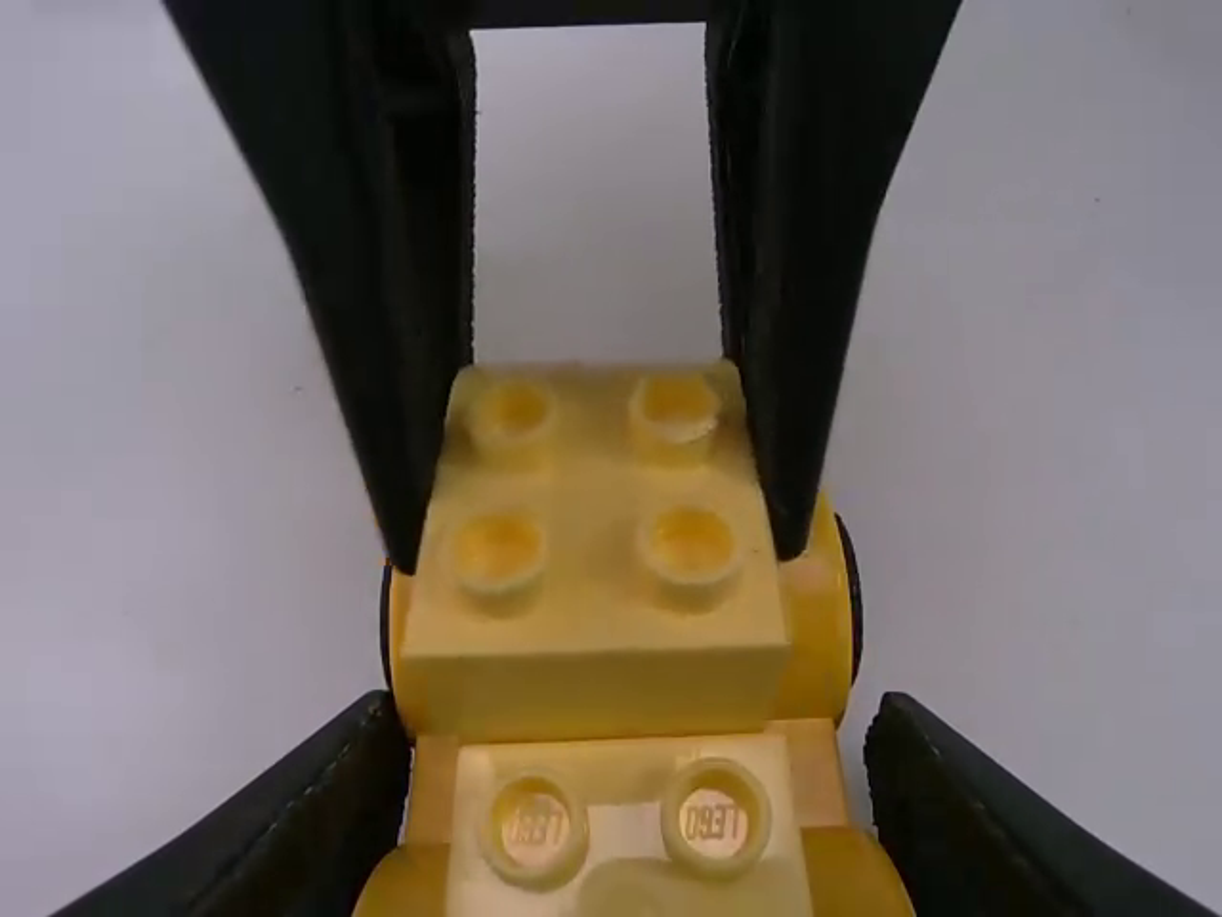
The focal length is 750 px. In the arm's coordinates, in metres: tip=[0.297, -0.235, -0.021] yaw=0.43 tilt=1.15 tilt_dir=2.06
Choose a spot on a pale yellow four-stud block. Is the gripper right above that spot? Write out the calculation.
Pale yellow four-stud block: pixel (596, 619)
Where the gripper would land: (631, 736)
Error right in the picture: about 0.001 m
Error up in the picture: about 0.000 m
Picture right, in the arm's axes = (cos(yaw), sin(yaw)) = (cos(0.43), sin(0.43)) = (0.909, 0.417)
Picture up, in the arm's axes = (-sin(yaw), cos(yaw)) = (-0.417, 0.909)
Move = error right * picture right + error up * picture up = 0.001 * (0.909, 0.417) + 0.000 * (-0.417, 0.909) = (0.001, 0.000) m
New position = tip + move = (0.297, -0.235) + (0.001, 0.000) = (0.298, -0.235) m
Length of the move = sqrt(0.001^2 + 0.000^2) = 0.001 m
Lined up (within 0.02 m)? 0.001 < 0.02, so yes
